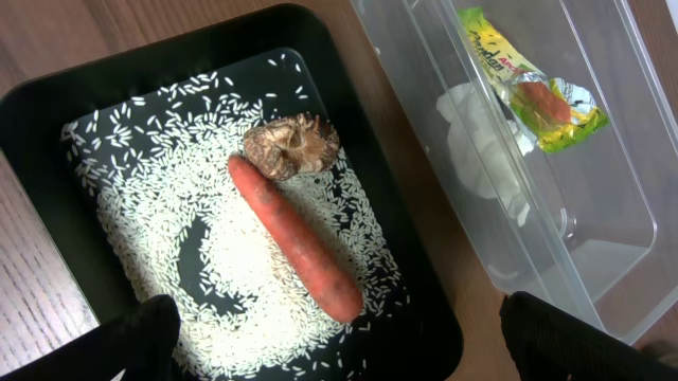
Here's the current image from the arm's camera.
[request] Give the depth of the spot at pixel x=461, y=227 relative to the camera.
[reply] 291 mm
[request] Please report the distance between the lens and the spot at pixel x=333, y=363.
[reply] 252 mm
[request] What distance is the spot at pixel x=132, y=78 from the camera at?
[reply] 206 mm
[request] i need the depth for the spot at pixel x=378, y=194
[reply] 252 mm
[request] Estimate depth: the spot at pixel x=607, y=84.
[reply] 245 mm
